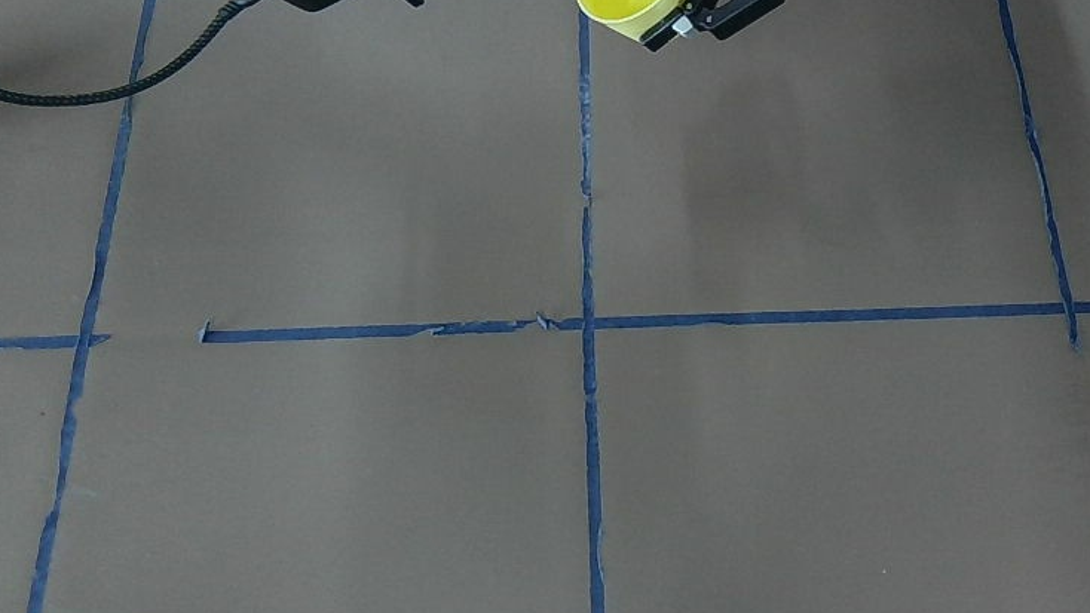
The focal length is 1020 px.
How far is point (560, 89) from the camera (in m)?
0.923
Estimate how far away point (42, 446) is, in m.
0.779
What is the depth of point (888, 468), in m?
0.798
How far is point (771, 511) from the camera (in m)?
0.781
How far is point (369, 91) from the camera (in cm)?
91.6
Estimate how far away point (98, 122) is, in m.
0.887
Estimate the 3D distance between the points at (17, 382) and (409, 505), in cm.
32.5
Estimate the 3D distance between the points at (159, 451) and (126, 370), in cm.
7.3
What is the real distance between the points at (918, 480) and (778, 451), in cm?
11.0
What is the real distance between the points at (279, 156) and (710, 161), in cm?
37.2
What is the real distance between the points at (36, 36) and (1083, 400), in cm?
95.9
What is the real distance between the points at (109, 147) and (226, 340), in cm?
21.2
